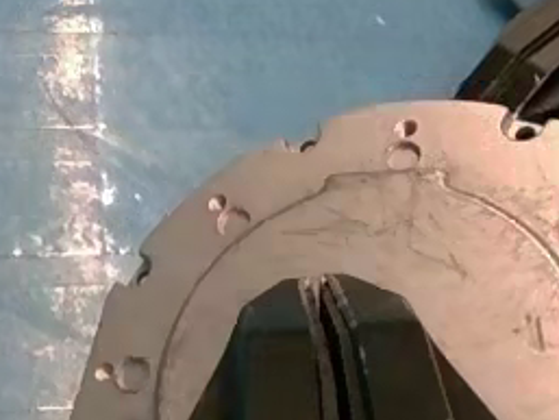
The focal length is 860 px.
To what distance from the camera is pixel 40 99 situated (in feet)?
0.65

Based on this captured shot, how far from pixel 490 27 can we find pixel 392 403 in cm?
19.3

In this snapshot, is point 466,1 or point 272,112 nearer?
point 272,112

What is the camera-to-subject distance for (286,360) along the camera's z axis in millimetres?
79

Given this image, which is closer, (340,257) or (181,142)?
(340,257)

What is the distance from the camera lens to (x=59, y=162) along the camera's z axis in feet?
0.62

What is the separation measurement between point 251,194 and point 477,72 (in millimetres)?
104

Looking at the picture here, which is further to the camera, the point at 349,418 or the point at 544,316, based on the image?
the point at 544,316

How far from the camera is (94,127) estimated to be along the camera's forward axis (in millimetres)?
198

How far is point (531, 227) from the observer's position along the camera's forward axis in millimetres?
116

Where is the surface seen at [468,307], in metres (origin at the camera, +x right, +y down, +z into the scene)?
(0.024, 0.013, 0.112)

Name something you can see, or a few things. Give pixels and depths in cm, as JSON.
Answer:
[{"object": "lid", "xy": [520, 371], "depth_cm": 10.6}]

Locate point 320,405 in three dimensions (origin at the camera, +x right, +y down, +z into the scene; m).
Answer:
(0.004, 0.017, 0.075)

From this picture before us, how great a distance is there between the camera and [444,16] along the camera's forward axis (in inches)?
9.66

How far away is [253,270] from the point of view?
0.12 m

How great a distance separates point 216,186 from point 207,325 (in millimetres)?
23

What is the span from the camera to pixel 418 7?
0.25 m

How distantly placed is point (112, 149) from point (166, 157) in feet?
0.04
